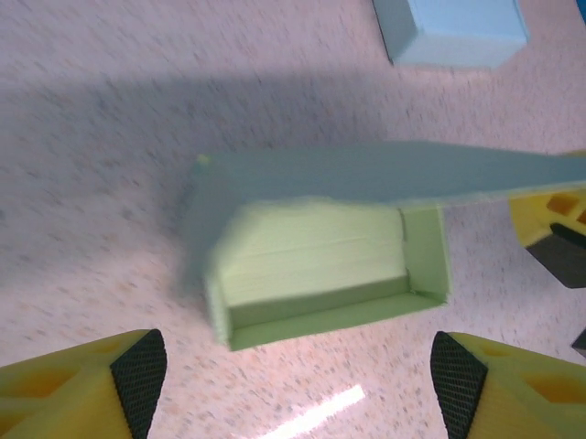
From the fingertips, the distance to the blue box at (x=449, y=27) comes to 32.8 cm.
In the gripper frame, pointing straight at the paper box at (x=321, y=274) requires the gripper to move down.
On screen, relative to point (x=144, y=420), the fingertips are higher.
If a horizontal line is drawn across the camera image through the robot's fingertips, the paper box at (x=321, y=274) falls above it.
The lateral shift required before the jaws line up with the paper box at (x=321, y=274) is 1.7 cm to the right.
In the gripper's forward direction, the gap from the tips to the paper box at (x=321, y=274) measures 14.4 cm.
